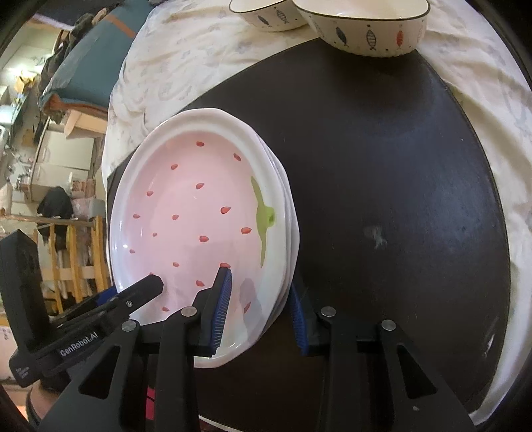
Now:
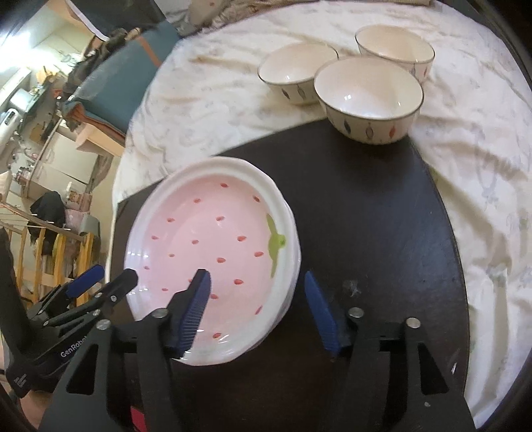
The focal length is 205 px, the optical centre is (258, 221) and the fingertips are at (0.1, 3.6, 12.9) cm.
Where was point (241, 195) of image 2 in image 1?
[220, 154]
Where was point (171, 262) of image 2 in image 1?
[155, 242]
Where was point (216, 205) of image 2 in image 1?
[194, 170]
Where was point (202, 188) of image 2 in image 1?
[177, 151]
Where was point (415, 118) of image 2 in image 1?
[423, 34]
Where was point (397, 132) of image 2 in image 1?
[406, 40]
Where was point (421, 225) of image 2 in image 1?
[452, 157]
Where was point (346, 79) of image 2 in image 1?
out of view
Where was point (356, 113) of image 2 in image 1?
[350, 16]
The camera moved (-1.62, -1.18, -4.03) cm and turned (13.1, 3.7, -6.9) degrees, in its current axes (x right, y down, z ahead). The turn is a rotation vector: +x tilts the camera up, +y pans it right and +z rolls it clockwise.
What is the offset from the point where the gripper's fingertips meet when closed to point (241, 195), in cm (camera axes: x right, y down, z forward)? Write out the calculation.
In image 1: (220, 154)
Lens distortion: small
Without the rotation = (220, 154) rotated by (-13.1, -3.7, 6.9) degrees = (214, 198)
Parallax in x = 214 − 241 = -27 px
Pixels from centre = 214 − 258 = -44 px
Depth = (focal length × move right − pixels from centre × move ahead) / parallax = (205 × (-1.62) − (-44) × (-4.03)) / (-27) = (-332.1 − 177.32) / (-27) = -509.42 / (-27) = 18.9 cm
Right of the camera = (x − centre x) × depth / focal length = (241 − 258) × 18.9 / 205 = -1.6 cm
Down from the camera = (y − centre y) × depth / focal length = (195 − 221) × 18.9 / 205 = -2.4 cm
Offset = (right, down, depth) − fingertips = (-1.6, -2.4, 18.9) − (0.1, 3.6, 12.9) = (-1.7, -6.0, 6.0) cm
If I closed now, would that point be between the fingertips? no
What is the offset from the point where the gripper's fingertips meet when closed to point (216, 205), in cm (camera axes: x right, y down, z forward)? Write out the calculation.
In image 1: (194, 170)
Lens distortion: too large to triangulate
Depth ≈ 20.9 cm
Right of the camera = (x − centre x) × depth / focal length = (216 − 258) × 20.9 / 205 = -4.3 cm
Down from the camera = (y − centre y) × depth / focal length = (205 − 221) × 20.9 / 205 = -1.6 cm
Offset = (right, down, depth) − fingertips = (-4.3, -1.6, 20.9) − (0.1, 3.6, 12.9) = (-4.4, -5.2, 8.0) cm
If I closed now, would that point be between the fingertips? no
